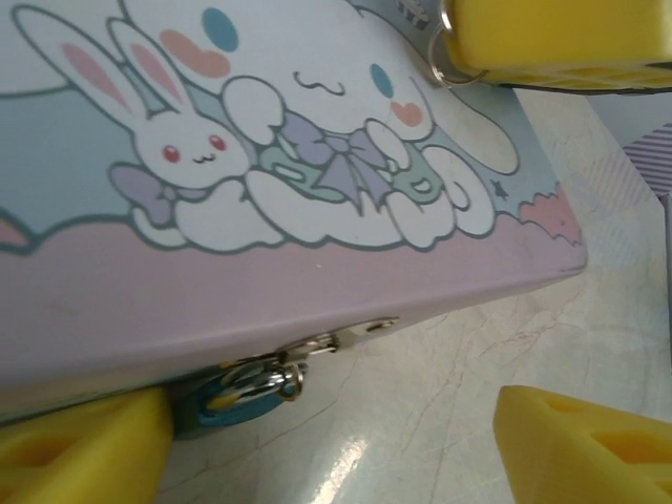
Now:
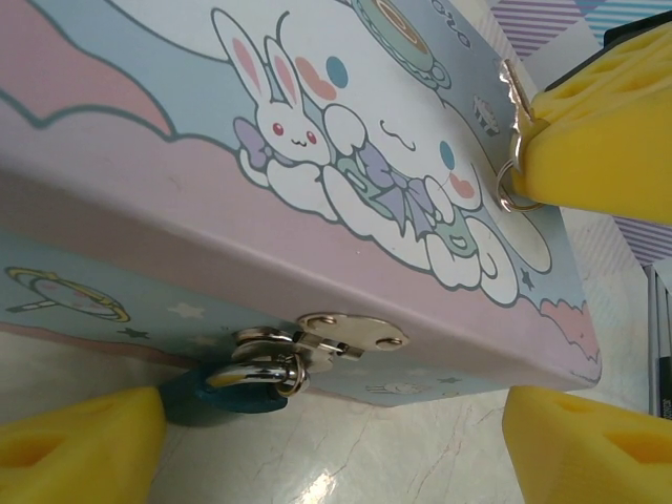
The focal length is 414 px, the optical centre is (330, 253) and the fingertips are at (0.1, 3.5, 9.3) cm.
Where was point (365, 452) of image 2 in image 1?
[357, 387]
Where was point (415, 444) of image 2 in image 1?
[411, 378]
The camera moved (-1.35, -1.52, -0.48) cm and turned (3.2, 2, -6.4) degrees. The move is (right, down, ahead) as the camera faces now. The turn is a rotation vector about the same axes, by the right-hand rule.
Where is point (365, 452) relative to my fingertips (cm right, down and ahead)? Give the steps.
In image 1: (357, 387)
Lens distortion: small
With the camera's turn undone = (357, 387) rotated by (-3.2, -2, 6.4) degrees = (326, 414)
Disparity in x = 326 − 365 = -39 px
Pixels from centre = 326 − 330 = -4 px
Depth = (focal length × move right − pixels from centre × move ahead) ÷ disparity = (414 × (-1.35) − (-4) × (-0.48)) ÷ (-39) = (-558.9 − 1.92) ÷ (-39) = -560.82 ÷ (-39) = 14.4 cm
Right of the camera = (x − centre x) × depth ÷ focal length = (365 − 330) × 14.4 ÷ 414 = 1.2 cm
Down from the camera = (y − centre y) × depth ÷ focal length = (452 − 253) × 14.4 ÷ 414 = 6.9 cm
Offset = (right, down, depth) − fingertips = (1.2, 6.9, 14.4) − (0.1, 3.5, 9.3) = (1.1, 3.4, 5.1) cm
Between the fingers? no
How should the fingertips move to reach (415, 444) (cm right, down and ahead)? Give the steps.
In image 1: (411, 378)
Lens distortion: small
With the camera's turn undone = (411, 378) rotated by (-3.2, -2, 6.4) degrees = (382, 410)
Disparity in y = 410 − 444 = -34 px
Pixels from centre = 410 − 253 = 157 px
Depth = (focal length × move down − pixels from centre × move ahead) ÷ disparity = (414 × (-1.52) − 157 × (-0.48)) ÷ (-34) = (-629.28 − (-75.36)) ÷ (-34) = -553.92 ÷ (-34) = 16.3 cm
Right of the camera = (x − centre x) × depth ÷ focal length = (415 − 330) × 16.3 ÷ 414 = 3.3 cm
Down from the camera = (y − centre y) × depth ÷ focal length = (444 − 253) × 16.3 ÷ 414 = 7.5 cm
Offset = (right, down, depth) − fingertips = (3.3, 7.5, 16.3) − (0.1, 3.5, 9.3) = (3.2, 4.0, 7.0) cm
Between the fingers? no
